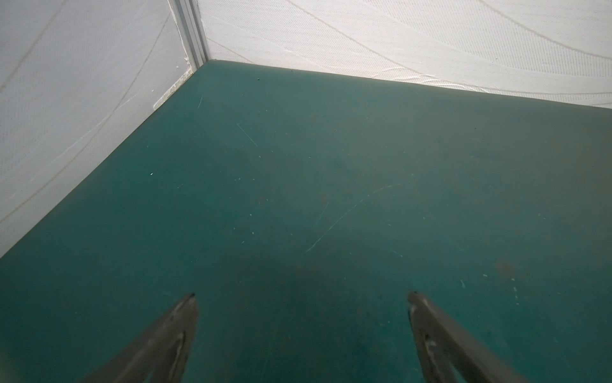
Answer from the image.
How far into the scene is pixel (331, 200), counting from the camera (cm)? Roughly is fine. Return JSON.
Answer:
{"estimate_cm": 21}
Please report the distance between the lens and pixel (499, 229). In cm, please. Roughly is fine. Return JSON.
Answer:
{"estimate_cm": 20}
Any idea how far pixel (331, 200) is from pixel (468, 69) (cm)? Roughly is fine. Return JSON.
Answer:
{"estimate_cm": 32}
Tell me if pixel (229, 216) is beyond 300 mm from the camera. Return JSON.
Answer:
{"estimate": false}
